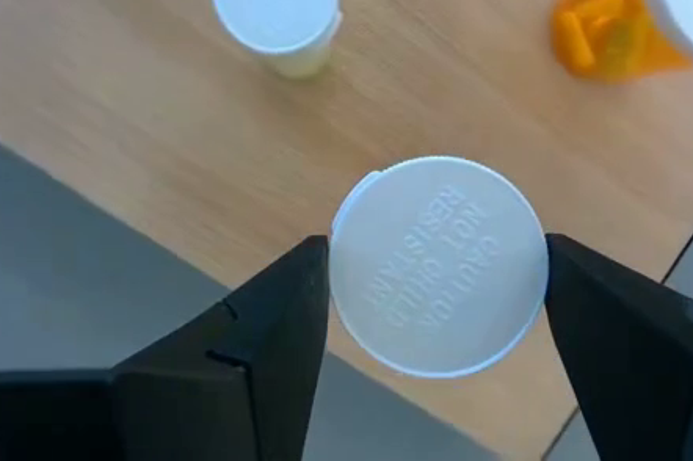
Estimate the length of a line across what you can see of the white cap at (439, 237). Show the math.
Real span ~ 4.3 cm
Edge pixels: (439, 157), (439, 377)
Span in the image = 377 - 157 = 220 px
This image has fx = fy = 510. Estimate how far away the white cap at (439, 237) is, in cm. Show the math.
Depth = focal length * real span / span in the image = 510 * 4.3 / 220 = 10.0 cm
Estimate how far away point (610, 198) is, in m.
0.181
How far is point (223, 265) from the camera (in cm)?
16.9
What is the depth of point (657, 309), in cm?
7.2
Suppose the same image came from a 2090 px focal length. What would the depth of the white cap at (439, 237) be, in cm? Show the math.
Depth = focal length * real span / span in the image = 2090 * 4.3 / 220 = 40.9 cm
